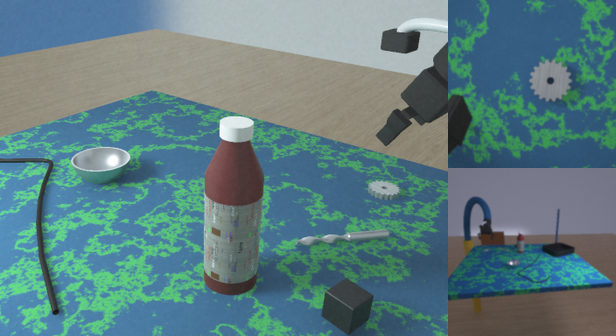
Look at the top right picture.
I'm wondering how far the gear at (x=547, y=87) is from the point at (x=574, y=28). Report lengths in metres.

0.069 m

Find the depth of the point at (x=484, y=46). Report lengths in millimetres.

199 mm

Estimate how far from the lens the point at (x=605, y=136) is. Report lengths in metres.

0.193 m

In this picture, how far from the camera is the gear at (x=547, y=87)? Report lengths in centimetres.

18.7 cm

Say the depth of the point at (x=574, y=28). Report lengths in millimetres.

183 mm

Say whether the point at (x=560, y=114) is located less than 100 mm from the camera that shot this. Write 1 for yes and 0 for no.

0

